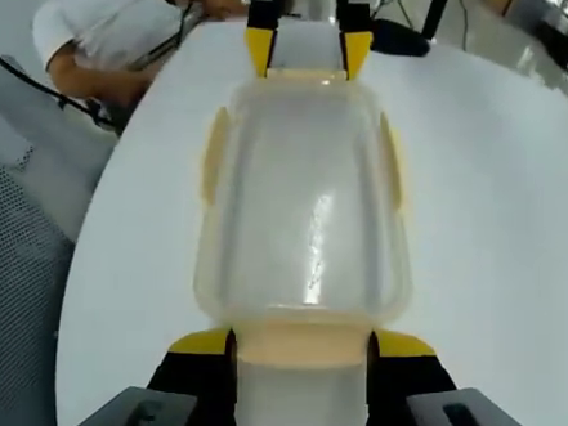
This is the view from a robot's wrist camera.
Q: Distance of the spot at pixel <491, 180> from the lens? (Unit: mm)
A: roughly 206 mm
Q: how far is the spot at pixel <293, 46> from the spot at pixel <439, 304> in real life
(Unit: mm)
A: roughly 324 mm
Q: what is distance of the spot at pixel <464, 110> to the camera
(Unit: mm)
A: roughly 248 mm
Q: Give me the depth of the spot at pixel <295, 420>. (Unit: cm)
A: roughly 13.6 cm
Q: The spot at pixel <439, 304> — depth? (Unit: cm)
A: roughly 16.3 cm
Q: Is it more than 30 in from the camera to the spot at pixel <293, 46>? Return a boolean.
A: false
